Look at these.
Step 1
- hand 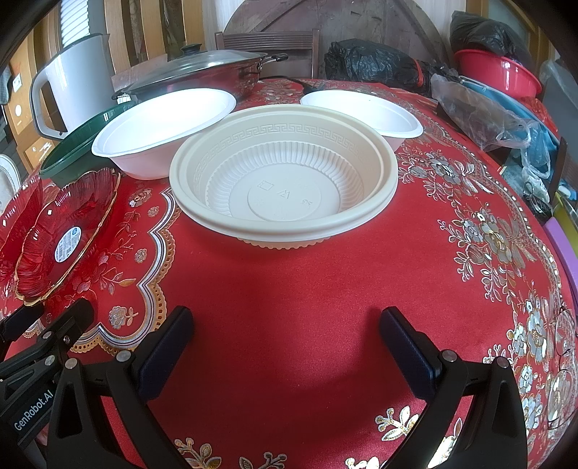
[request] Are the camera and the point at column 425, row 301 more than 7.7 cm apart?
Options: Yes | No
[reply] Yes
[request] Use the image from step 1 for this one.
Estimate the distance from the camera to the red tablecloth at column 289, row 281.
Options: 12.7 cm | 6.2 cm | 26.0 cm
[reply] 12.7 cm
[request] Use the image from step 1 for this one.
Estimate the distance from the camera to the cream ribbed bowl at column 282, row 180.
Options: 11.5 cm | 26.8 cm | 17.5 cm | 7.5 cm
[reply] 17.5 cm
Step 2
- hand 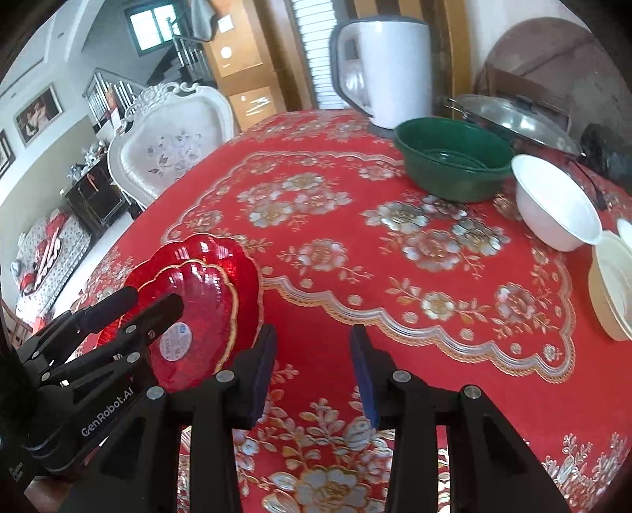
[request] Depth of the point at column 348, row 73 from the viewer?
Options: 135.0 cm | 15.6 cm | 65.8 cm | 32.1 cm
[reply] 32.1 cm
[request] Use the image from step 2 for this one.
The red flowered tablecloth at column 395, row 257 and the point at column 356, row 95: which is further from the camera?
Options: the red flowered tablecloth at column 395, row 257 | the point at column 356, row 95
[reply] the point at column 356, row 95
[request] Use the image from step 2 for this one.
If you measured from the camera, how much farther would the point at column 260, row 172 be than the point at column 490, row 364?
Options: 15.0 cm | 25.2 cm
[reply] 25.2 cm
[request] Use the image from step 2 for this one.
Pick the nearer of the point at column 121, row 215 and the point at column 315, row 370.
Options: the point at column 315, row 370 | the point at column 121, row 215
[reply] the point at column 315, row 370
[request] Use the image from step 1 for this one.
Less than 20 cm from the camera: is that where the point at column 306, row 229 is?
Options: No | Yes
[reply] Yes
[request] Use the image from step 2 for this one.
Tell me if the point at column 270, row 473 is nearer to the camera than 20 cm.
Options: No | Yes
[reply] Yes
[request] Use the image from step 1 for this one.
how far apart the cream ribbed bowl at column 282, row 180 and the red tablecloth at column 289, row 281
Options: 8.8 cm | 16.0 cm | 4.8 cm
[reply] 8.8 cm
